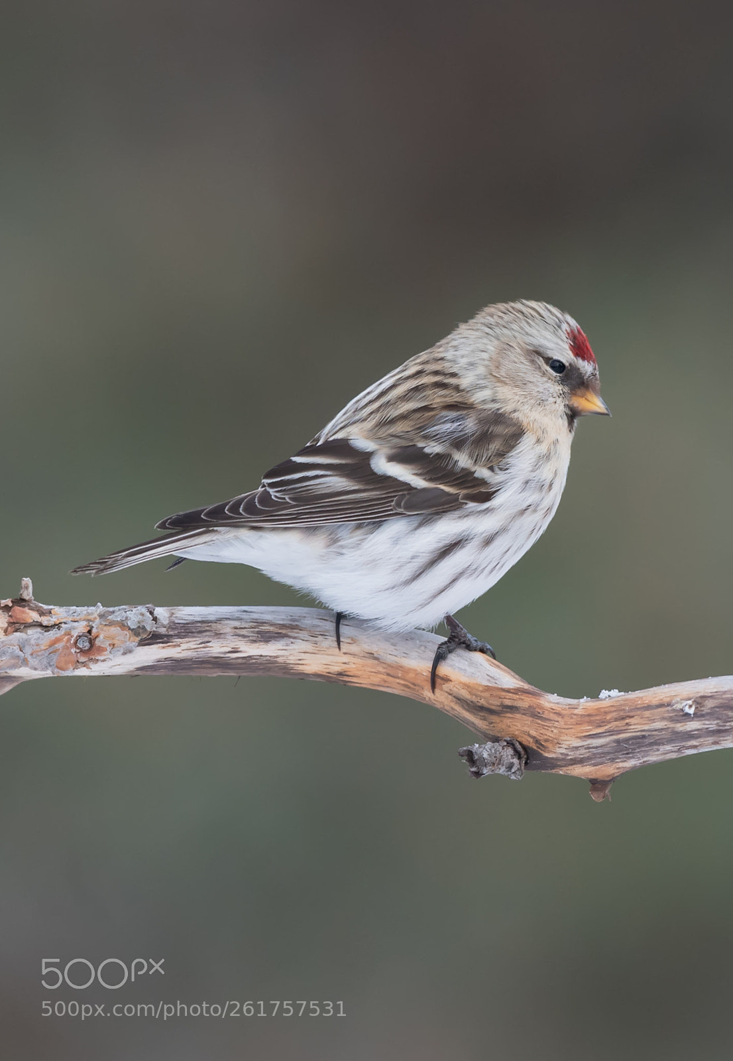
* **the redpoll at [414, 480] depth value:** 316 mm
* **the redpoll at [414, 480] aperture needed:** 60 mm
* **est. length of the redpoll at [414, 480]:** 118 mm
